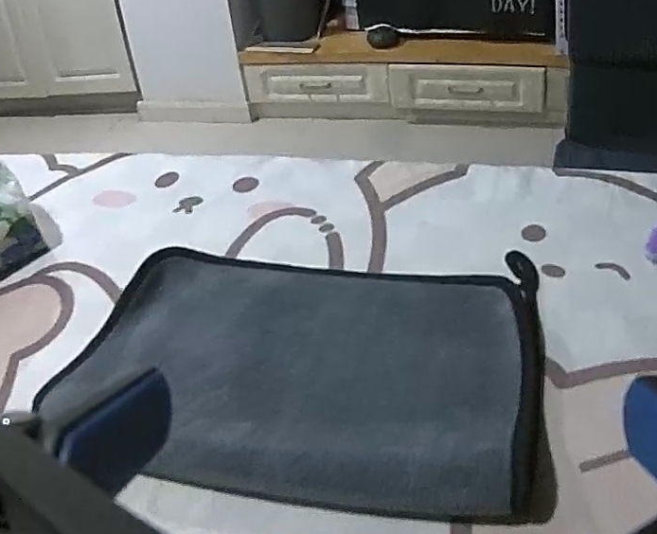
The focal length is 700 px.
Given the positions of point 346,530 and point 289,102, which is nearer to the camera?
point 346,530

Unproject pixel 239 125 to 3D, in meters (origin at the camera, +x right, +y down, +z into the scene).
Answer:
(-0.308, -0.476, 2.350)

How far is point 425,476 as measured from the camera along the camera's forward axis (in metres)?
0.34

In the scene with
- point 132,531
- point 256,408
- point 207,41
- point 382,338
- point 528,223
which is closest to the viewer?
point 132,531

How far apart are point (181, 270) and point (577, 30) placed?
816 mm

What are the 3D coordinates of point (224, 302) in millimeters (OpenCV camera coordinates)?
(-72, 25, 489)

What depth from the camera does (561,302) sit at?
1.493 ft

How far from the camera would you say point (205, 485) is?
380 millimetres

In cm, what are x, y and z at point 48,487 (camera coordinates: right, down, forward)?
(-3.3, 2.6, 7.6)

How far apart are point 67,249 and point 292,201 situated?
20.3 cm

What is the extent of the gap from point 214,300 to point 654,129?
94.0 cm

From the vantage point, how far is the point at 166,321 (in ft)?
1.58

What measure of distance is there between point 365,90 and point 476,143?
0.40 metres

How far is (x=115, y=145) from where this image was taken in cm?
237.2

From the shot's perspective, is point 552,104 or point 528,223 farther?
point 552,104

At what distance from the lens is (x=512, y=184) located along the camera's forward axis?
572mm

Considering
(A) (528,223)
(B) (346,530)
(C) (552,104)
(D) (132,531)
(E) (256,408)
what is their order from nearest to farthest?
(D) (132,531) < (B) (346,530) < (E) (256,408) < (A) (528,223) < (C) (552,104)

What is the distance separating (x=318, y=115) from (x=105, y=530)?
2.27 m

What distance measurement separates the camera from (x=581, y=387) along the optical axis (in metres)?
0.40

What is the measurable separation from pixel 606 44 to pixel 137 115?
1.90 meters

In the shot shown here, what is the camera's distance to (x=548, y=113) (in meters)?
2.02

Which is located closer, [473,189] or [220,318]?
[220,318]

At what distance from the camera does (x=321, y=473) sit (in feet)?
1.18
